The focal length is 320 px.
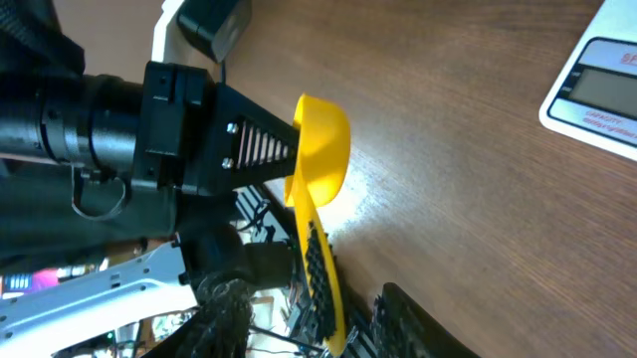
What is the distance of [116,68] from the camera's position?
721 mm

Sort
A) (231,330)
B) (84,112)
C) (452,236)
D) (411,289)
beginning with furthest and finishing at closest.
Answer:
(411,289) > (452,236) > (84,112) > (231,330)

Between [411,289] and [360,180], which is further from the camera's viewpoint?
[360,180]

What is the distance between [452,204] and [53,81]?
0.308 metres

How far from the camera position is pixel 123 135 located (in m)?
0.173

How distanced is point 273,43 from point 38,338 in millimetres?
519

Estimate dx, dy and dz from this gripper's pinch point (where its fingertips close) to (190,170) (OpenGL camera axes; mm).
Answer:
(-71, 39, -89)

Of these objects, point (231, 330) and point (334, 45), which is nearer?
point (231, 330)

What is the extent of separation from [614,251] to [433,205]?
0.443 ft

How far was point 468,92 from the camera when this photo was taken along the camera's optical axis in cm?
29.8

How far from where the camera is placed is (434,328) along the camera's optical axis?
0.215ft

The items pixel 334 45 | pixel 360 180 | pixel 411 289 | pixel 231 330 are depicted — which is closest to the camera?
pixel 231 330

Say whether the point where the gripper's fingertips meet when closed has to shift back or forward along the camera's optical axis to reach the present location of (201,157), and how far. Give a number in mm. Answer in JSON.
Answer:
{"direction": "forward", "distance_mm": 89}

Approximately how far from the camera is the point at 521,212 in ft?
0.844

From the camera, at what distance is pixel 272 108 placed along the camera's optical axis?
1.866 feet

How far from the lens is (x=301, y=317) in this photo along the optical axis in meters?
0.408

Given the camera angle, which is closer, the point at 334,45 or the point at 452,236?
the point at 452,236

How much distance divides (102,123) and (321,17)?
393 mm

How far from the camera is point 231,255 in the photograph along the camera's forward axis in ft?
1.165

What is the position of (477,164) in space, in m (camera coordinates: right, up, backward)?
(0.144, 0.012, -0.287)

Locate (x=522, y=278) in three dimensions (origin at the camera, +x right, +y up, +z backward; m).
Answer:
(0.163, -0.079, -0.252)

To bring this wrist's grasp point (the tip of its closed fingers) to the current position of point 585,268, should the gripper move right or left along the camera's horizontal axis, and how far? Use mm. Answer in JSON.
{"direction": "right", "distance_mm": 188}

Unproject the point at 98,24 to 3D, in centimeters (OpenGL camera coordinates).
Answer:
(-45.9, 32.6, -67.5)

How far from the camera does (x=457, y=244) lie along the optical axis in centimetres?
29.6

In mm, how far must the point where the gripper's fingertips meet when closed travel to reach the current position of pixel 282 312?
385

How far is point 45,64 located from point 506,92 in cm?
32.1

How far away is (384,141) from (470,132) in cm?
9.8
